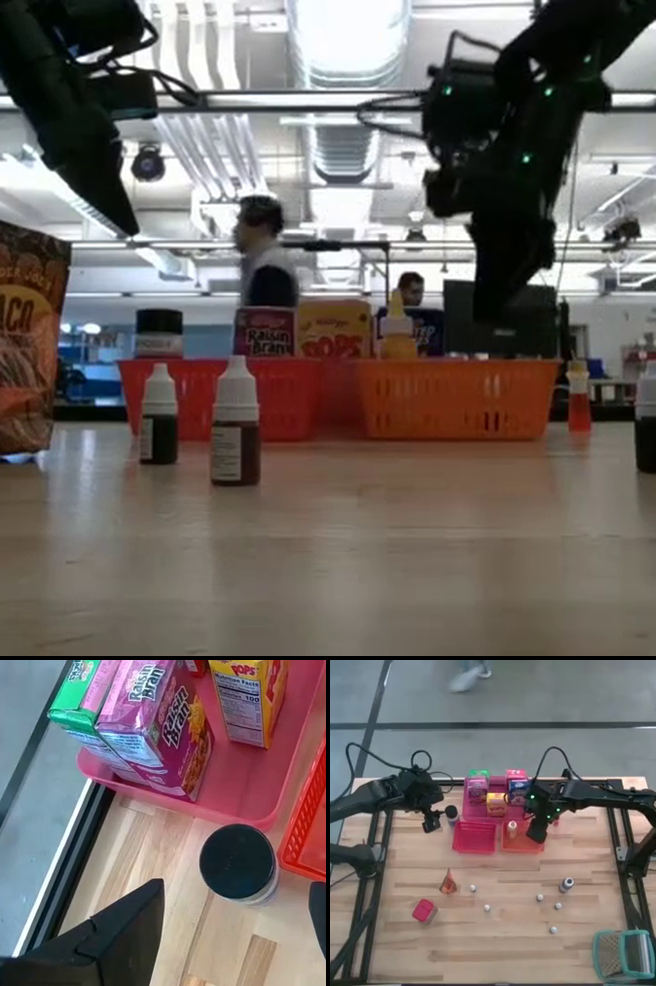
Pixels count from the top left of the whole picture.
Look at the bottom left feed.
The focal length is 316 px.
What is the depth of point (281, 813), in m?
0.298
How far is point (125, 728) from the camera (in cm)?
20.5
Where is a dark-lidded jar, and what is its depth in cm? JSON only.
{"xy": [238, 863], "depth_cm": 18.2}
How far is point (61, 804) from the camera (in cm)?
133.3
